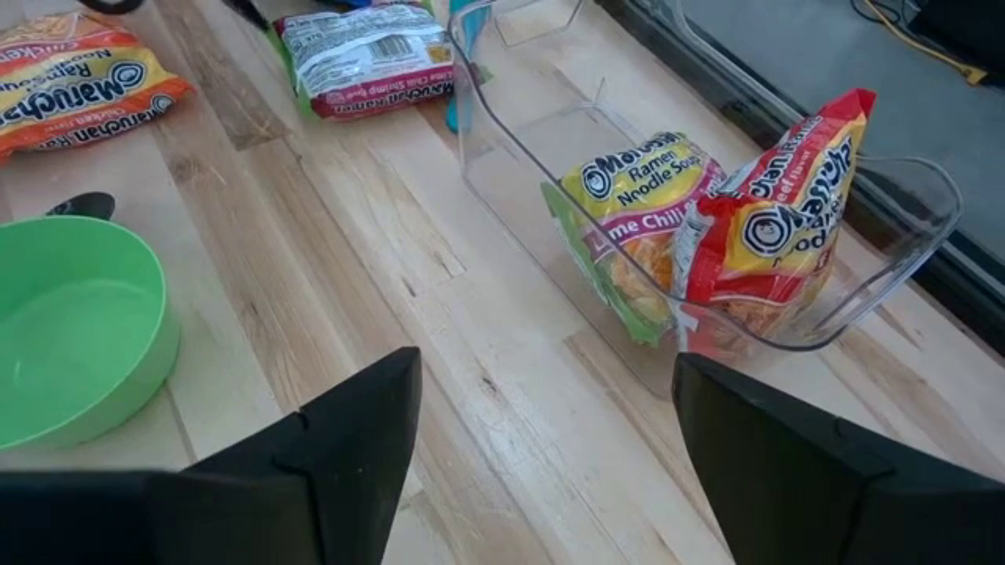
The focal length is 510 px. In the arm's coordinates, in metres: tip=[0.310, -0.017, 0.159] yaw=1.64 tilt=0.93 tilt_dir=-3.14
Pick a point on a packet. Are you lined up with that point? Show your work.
Packet: pixel (88, 87)
Going straight down, the gripper lands at: (490, 508)
Gap right in the image ≈ -0.272 m
Gap up in the image ≈ 0.244 m
Image right, in the arm's axes = (cos(yaw), sin(yaw)) = (cos(1.64), sin(1.64)) = (-0.069, 0.998)
Image up, in the arm's axes = (-sin(yaw), cos(yaw)) = (-0.998, -0.069)
Move = gap right · image right + gap up · image up = -0.272 · (-0.069, 0.998) + 0.244 · (-0.998, -0.069) = (-0.225, -0.288) m
Target = tip + move = (0.310, -0.017) + (-0.225, -0.288) = (0.085, -0.305) m
Length of the move = √((-0.225)² + (-0.288)²) = 0.365 m
Lined up (within 0.02 m)? 0.365 ≥ 0.02, so no
